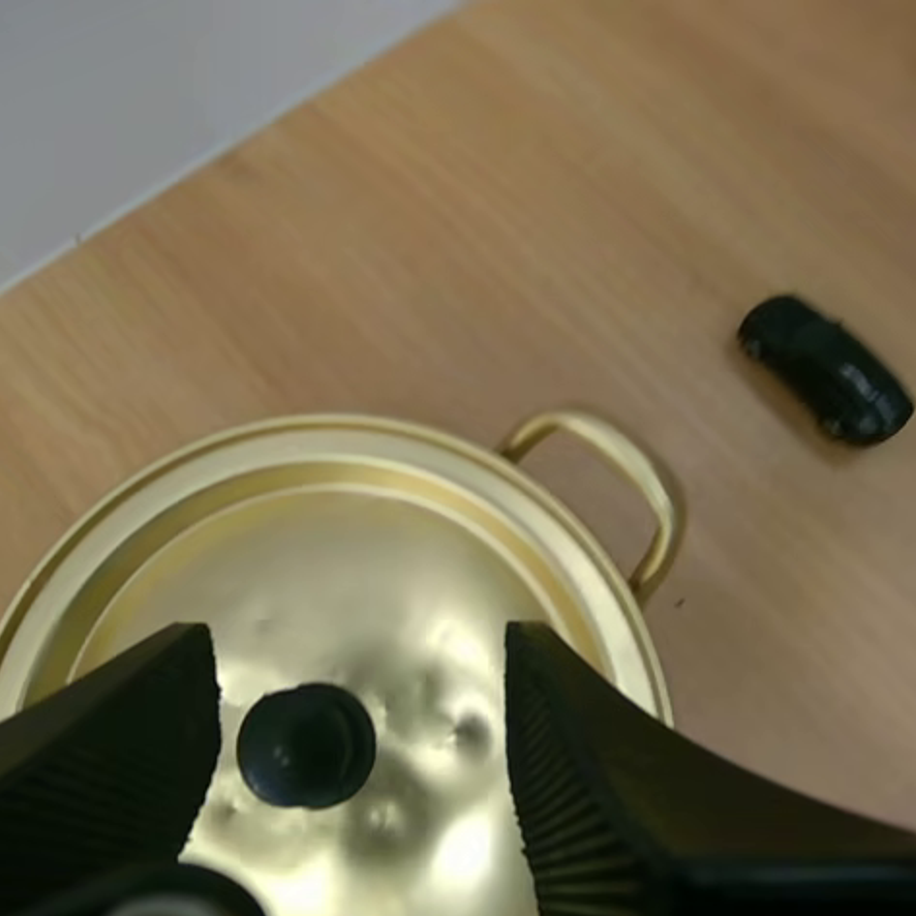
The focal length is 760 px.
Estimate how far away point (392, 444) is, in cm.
20.4
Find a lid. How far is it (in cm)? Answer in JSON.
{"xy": [359, 556], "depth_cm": 19.9}
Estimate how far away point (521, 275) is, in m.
0.31
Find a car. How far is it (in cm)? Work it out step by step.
Location: (854, 396)
Edges: (760, 305), (893, 435)
Size in pixels = sqrt((893 - 760)^2 + (435 - 305)^2) = 186 px
Physical size: about 6.7 cm
Depth = focal length * physical size / size in pixels = 760 * 6.7 / 186 = 27.4 cm
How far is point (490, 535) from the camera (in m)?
0.20
